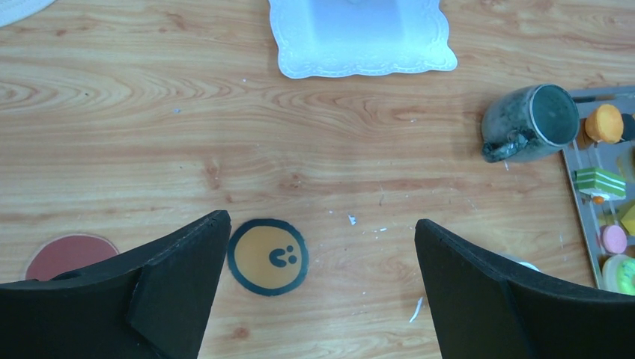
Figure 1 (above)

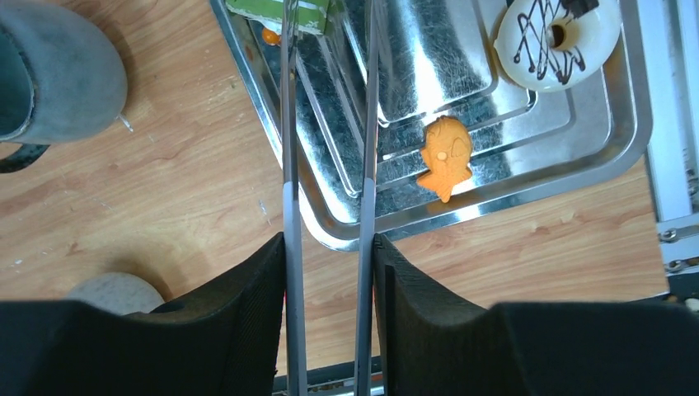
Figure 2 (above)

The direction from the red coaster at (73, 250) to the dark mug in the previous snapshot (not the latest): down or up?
up
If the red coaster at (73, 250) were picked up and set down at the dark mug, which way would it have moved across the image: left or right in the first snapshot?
right
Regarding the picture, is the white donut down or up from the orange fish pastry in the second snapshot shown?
up
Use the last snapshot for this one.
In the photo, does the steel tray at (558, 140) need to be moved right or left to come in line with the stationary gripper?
left
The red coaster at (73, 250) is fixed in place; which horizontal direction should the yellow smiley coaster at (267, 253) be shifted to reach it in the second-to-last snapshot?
left
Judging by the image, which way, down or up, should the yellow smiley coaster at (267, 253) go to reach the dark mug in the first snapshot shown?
up
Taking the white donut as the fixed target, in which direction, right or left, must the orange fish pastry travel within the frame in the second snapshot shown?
right
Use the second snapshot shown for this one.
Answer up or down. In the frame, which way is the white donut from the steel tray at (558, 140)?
up
